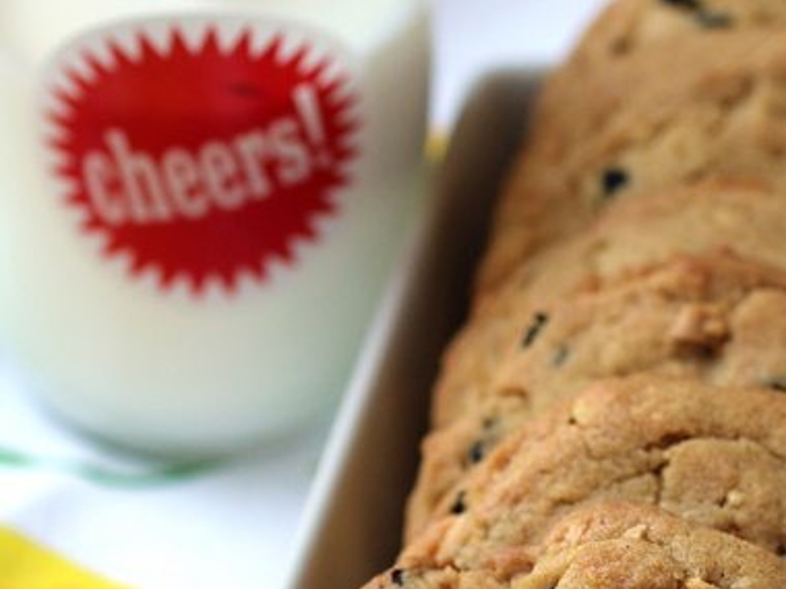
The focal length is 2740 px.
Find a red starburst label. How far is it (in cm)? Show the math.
Position in the image: (201, 145)
Endpoints: (48, 137), (354, 158)
Size in the image = √((354 − 48)² + (158 − 137)²) = 307 px
Real size ≈ 4.6 cm
Distance from the camera = focal length × real size ÷ size in the image = 2740 × 4.6 ÷ 307 = 41.1 cm
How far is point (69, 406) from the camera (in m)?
0.45
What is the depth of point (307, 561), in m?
0.36
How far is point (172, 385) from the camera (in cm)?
43.7
